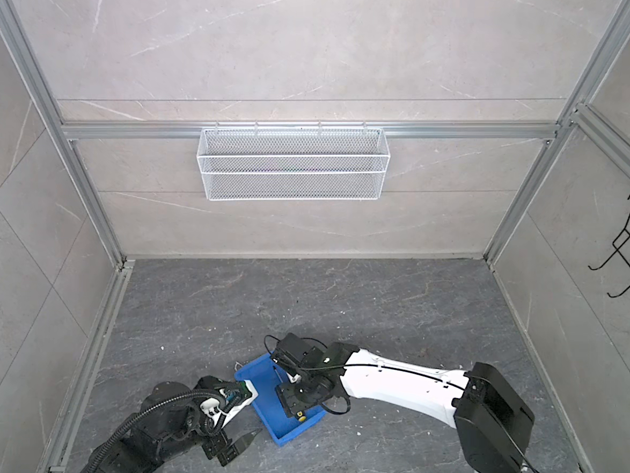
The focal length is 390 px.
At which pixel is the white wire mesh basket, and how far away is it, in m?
(344, 169), 0.959 m
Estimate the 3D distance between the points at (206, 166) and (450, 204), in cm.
69.6
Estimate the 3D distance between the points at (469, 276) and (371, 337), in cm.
40.1
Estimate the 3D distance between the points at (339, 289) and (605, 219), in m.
0.639
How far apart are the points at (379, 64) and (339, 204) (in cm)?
38.8
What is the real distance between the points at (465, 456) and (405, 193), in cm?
77.1
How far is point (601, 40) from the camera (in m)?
0.810
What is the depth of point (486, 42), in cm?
81.7
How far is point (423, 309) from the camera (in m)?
1.111
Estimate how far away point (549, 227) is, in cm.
103.0
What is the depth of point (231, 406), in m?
0.588
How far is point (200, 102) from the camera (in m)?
0.897
